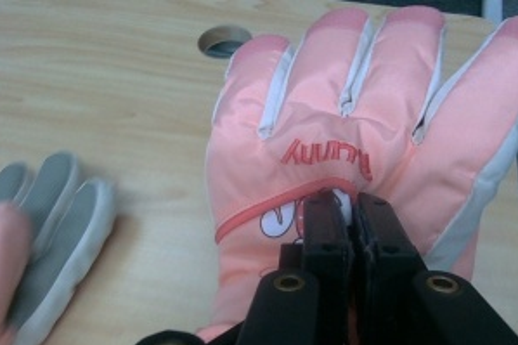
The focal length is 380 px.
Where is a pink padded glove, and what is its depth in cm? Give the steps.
Position in the image: (376, 151)
Edges: (206, 168), (499, 180)
Apparent size = sqrt((499 - 206)^2 + (180 - 168)^2) = 293 px
Real size: about 10.7 cm
Depth = focal length * real size / apparent size = 380 * 10.7 / 293 = 13.9 cm
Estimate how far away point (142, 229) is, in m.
0.243
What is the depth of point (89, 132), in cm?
28.7
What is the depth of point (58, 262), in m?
0.205
